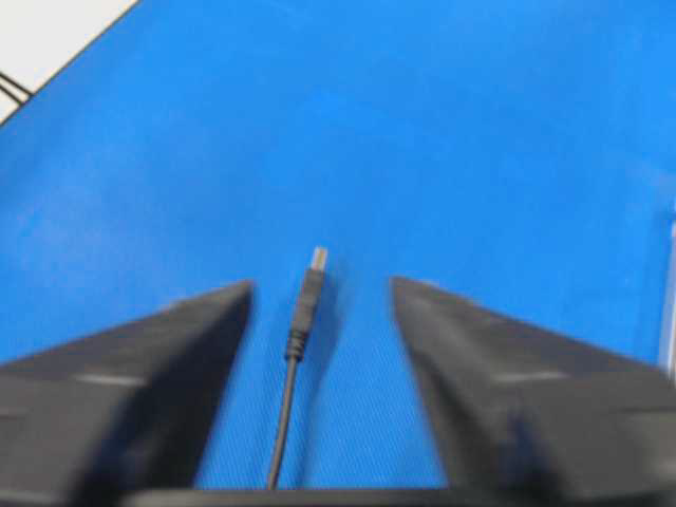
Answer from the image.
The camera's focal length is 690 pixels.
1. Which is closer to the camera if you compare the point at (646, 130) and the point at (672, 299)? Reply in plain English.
In the depth comparison of the point at (646, 130) and the point at (672, 299), the closer one is the point at (672, 299).
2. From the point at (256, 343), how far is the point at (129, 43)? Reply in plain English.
The distance from the point at (256, 343) to the point at (129, 43) is 17 centimetres.
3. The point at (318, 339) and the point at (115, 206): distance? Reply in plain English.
The point at (318, 339) and the point at (115, 206) sit about 10 centimetres from each other.
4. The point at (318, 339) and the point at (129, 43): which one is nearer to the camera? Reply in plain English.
Looking at the point at (318, 339) and the point at (129, 43), what sits nearer the lens is the point at (318, 339).
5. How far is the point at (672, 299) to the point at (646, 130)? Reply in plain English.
A string stretched from the point at (672, 299) to the point at (646, 130) would measure 10 centimetres.
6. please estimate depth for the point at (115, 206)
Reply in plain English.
The depth at the point at (115, 206) is 27 centimetres.
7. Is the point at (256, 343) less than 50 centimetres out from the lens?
yes
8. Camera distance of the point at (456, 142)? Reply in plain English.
The point at (456, 142) is at a depth of 31 centimetres.
